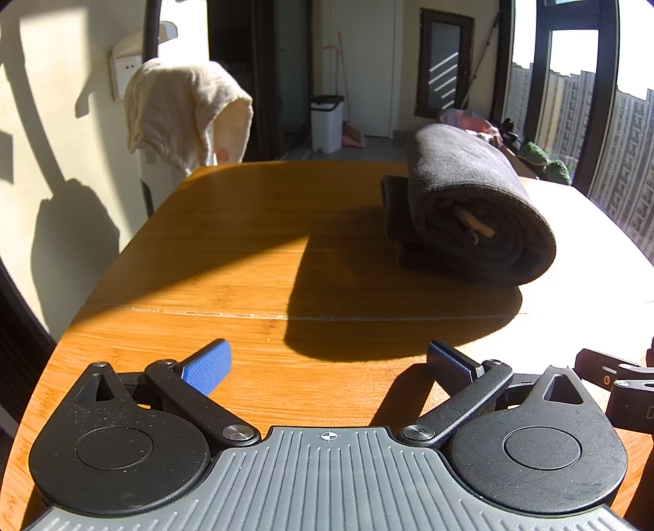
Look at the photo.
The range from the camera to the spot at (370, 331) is 173 mm.
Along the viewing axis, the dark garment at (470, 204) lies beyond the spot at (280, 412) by 53 mm.
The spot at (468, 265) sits 192 mm from the camera.
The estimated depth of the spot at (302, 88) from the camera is 2072 mm.
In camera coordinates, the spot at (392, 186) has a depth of 242 mm.
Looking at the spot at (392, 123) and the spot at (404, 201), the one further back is the spot at (392, 123).
